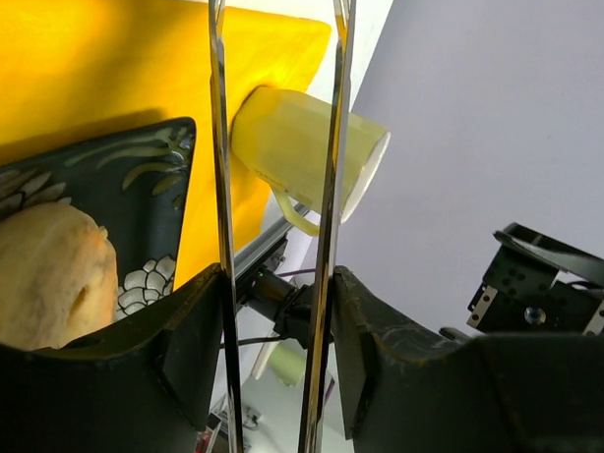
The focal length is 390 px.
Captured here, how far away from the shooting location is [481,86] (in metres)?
0.60

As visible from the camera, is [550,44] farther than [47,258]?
Yes

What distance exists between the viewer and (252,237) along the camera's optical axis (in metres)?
0.49

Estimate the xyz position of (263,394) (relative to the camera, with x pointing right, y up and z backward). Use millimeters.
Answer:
(-253, -1096, -2493)

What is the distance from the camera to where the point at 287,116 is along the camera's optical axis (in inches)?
11.41

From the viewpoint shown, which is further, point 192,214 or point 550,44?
point 550,44

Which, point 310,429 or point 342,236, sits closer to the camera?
point 310,429

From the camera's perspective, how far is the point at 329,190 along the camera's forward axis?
0.15 m

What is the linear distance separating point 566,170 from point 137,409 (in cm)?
70.3

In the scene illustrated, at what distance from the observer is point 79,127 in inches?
6.77

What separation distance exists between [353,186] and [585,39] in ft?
1.60

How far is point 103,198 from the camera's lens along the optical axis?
204 millimetres

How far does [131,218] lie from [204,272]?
125 mm

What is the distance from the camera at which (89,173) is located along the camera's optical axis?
18.2 cm

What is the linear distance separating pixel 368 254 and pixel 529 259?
1.612 feet

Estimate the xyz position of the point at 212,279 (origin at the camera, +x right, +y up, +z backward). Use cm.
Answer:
(-2.9, -1.8, -12.7)

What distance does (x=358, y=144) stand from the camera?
272 millimetres

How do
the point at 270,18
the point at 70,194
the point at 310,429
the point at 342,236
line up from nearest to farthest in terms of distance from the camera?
the point at 310,429 → the point at 70,194 → the point at 270,18 → the point at 342,236

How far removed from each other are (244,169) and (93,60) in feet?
0.68

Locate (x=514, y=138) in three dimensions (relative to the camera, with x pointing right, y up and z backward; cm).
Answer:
(33.7, 14.0, -61.6)

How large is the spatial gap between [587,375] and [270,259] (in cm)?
58.2

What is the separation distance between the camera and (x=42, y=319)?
0.15m

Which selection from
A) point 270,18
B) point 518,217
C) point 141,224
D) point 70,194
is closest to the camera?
point 70,194
